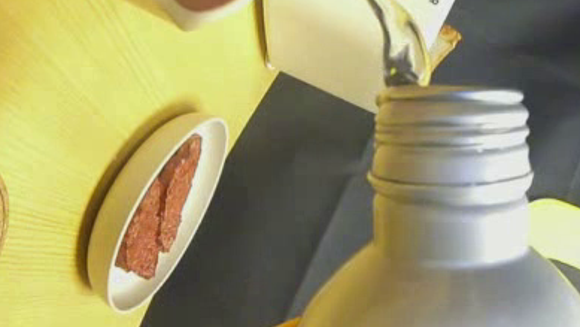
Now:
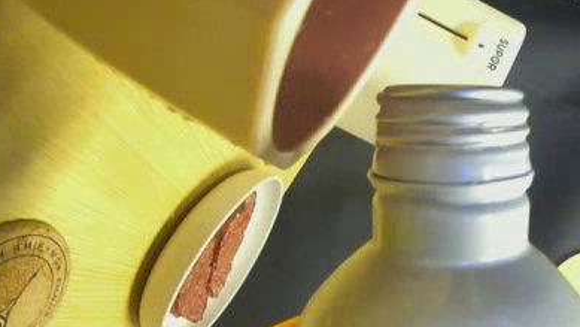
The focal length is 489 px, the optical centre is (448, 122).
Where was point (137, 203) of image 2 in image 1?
[78, 146]
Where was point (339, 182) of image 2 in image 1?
[289, 134]
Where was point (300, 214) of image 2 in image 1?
[248, 164]
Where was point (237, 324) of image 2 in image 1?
[193, 282]
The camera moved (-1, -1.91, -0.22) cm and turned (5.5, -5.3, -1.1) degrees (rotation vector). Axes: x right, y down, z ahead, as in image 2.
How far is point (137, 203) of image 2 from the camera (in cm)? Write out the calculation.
In image 1: (78, 146)
Lens distortion: too large to triangulate
Depth by eye: about 22.6 cm
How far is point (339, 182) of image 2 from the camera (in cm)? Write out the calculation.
In image 1: (289, 134)
Lens distortion: too large to triangulate
Depth by eye: about 67.3 cm
